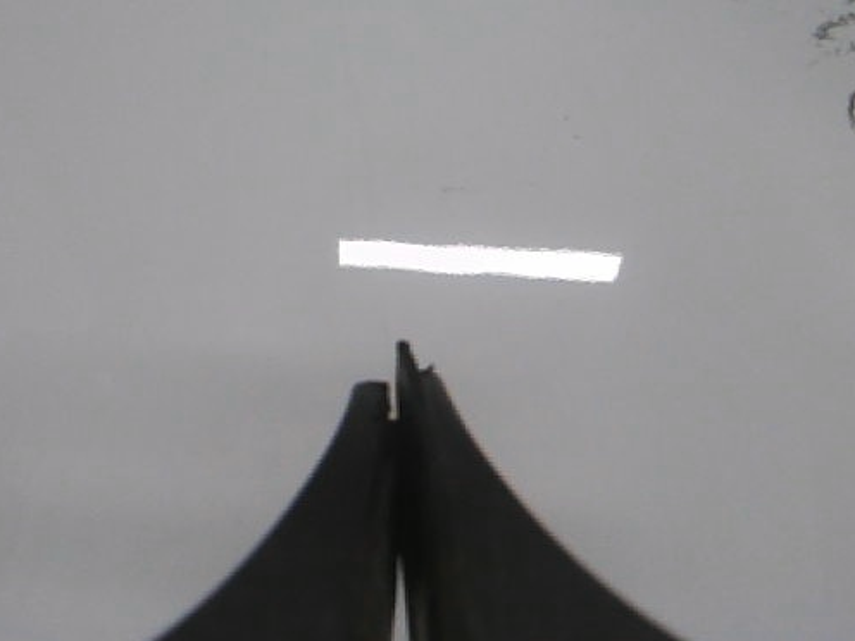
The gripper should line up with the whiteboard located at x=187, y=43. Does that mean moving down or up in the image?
Up.
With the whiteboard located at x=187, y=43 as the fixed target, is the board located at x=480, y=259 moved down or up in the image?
Up.
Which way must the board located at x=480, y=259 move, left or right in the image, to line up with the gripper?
Left.
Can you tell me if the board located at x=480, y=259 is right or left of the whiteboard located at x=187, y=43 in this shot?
Right.
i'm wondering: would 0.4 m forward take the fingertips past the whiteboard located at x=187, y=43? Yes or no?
Yes.
